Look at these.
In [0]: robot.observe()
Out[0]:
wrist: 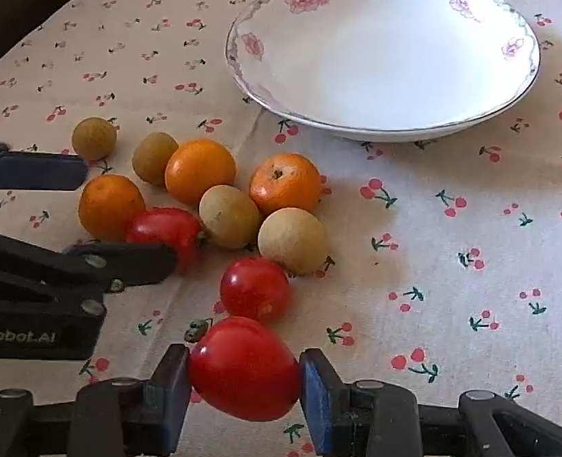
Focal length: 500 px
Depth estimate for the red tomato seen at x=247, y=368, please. 13.2cm
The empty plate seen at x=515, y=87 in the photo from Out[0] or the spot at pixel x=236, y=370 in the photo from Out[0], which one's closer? the spot at pixel x=236, y=370 in the photo from Out[0]
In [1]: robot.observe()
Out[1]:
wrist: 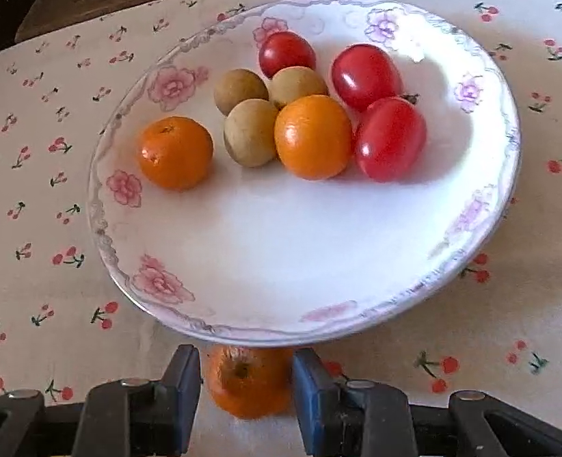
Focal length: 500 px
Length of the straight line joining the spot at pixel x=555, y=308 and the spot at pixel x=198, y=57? 21.1cm
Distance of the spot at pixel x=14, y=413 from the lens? 7.6cm
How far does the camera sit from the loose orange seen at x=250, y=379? 17.0cm
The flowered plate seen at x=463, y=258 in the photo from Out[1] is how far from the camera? 15.6cm
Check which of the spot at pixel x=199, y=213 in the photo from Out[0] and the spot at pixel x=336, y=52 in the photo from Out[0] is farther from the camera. the spot at pixel x=336, y=52 in the photo from Out[0]
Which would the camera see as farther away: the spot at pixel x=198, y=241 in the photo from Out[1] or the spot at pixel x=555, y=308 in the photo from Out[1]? the spot at pixel x=198, y=241 in the photo from Out[1]
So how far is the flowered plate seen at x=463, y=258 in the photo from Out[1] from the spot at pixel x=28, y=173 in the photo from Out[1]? 25.7cm
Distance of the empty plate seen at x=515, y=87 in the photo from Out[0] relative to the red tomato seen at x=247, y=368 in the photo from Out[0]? 20.6cm
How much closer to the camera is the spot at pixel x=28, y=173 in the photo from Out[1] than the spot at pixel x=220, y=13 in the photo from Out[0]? 9.6cm
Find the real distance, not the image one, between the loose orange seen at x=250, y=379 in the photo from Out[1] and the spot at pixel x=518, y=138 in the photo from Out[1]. 13.0cm
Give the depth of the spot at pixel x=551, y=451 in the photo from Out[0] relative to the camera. 7.1cm
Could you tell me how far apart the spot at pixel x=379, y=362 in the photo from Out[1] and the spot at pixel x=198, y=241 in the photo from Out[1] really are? 9.4cm
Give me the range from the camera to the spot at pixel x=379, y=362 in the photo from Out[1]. 18.3cm
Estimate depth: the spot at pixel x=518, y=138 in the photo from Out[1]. 17.3cm
